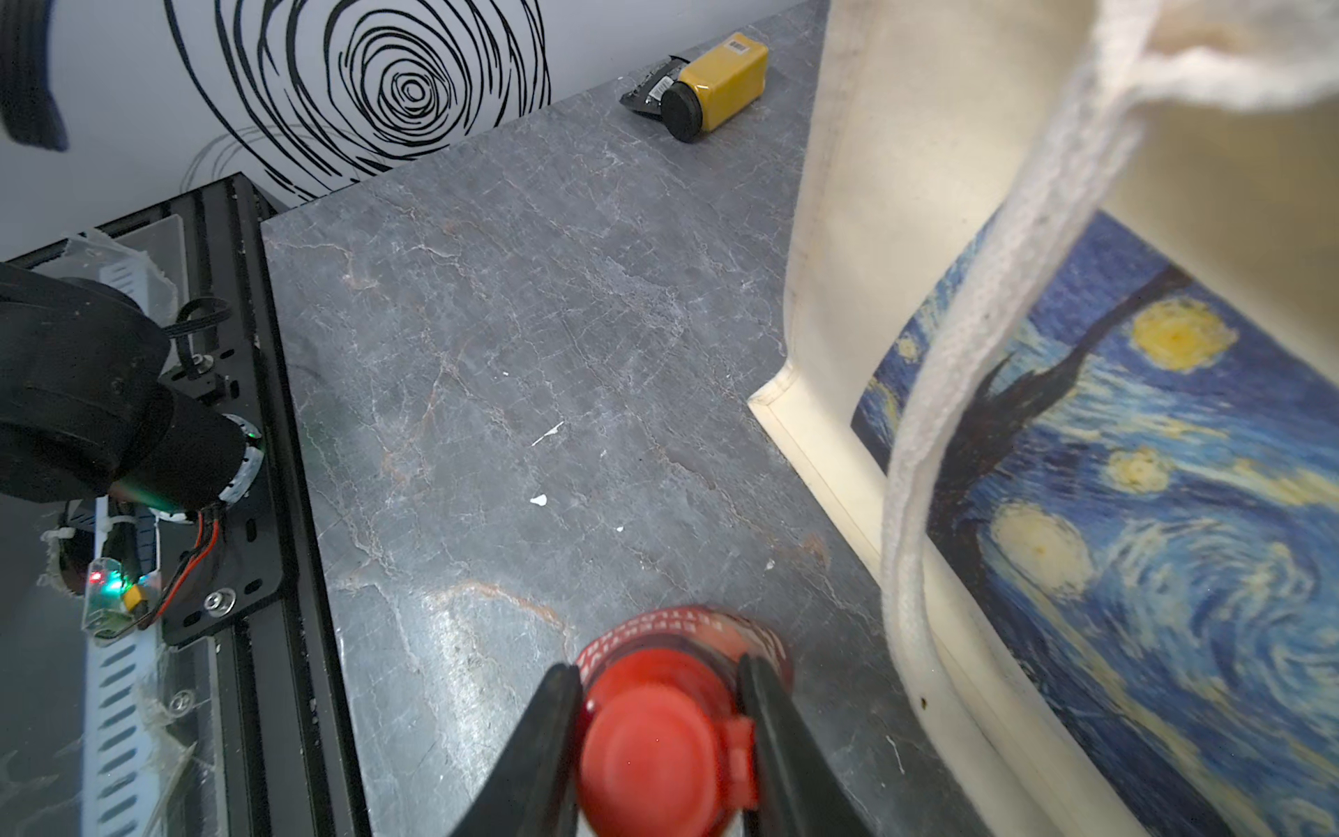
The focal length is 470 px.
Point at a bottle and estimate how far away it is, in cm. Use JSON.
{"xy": [722, 79], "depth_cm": 41.9}
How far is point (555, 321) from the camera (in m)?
0.37
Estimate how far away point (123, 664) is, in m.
0.27
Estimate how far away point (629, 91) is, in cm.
48.7
